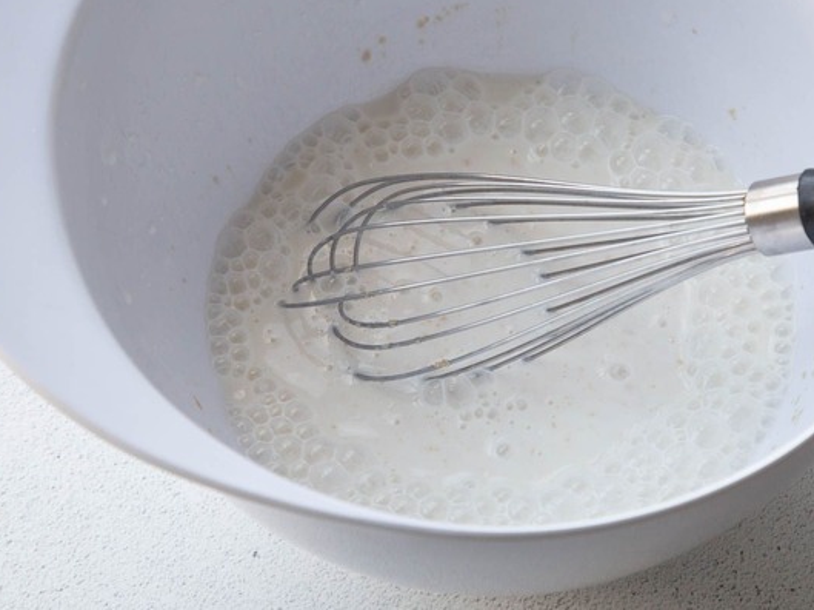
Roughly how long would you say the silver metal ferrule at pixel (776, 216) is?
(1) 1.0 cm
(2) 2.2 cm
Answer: 2
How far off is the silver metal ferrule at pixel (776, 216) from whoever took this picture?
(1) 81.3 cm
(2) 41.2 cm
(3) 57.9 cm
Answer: 3
